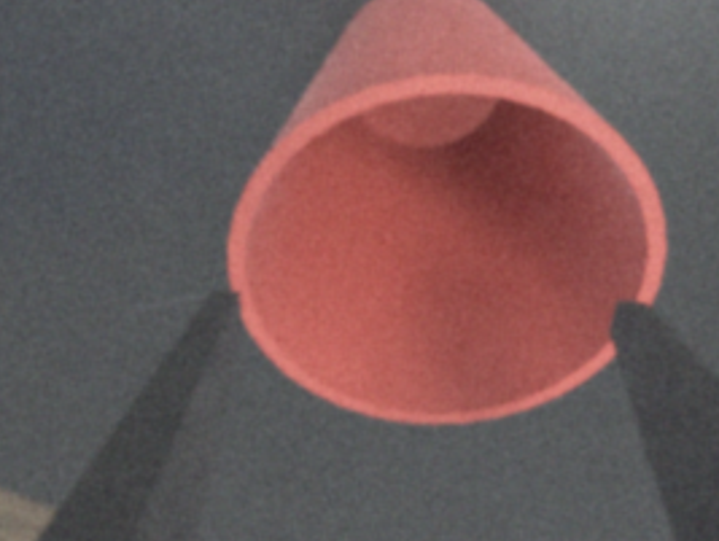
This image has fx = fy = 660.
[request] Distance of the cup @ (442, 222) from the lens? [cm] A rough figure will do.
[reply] 20
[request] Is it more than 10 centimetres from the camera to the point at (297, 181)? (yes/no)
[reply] Yes.
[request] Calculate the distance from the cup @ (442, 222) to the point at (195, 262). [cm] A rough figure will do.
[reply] 12
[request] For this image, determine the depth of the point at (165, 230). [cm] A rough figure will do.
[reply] 26
